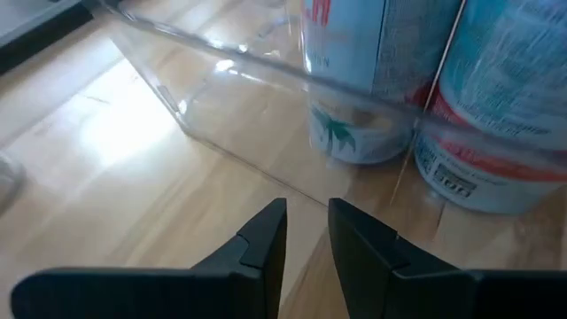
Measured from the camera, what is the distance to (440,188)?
0.130 m

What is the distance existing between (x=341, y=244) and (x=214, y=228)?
0.246ft

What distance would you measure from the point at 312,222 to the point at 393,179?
47 mm

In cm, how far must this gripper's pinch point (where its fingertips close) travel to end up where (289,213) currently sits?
3.3

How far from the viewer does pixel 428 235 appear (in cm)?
12.7

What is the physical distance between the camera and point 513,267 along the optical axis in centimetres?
11.5

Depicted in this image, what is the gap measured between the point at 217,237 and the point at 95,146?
11.2 cm

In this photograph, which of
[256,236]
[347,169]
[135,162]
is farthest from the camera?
[135,162]

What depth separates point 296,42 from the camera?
8.78 inches

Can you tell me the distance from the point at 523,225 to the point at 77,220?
0.219 metres

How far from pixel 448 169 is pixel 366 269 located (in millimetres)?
71

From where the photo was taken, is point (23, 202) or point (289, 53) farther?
point (289, 53)

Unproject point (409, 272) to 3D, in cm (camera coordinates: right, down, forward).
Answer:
(2.4, 2.1, 5.6)

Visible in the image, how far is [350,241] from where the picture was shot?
0.263ft

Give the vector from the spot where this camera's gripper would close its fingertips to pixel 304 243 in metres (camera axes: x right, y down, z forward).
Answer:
(-0.001, 0.018, 0.022)

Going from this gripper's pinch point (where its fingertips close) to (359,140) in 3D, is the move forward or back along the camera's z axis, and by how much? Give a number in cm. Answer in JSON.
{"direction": "forward", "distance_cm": 2.1}

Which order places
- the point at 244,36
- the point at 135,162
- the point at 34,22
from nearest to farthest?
1. the point at 135,162
2. the point at 244,36
3. the point at 34,22

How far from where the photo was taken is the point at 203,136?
0.178 metres

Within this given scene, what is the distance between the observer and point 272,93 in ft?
0.635

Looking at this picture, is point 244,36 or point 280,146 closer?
point 280,146

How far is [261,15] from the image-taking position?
255mm

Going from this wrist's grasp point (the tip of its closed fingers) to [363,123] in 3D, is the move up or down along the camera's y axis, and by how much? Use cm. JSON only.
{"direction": "up", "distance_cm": 3.5}

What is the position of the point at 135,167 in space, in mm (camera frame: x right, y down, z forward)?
(-89, 3, 171)

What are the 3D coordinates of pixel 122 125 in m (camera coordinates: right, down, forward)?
(-0.111, -0.025, 0.194)

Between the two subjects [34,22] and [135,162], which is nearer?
[135,162]

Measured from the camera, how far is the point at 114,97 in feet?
0.698

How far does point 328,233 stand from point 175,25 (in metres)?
0.240
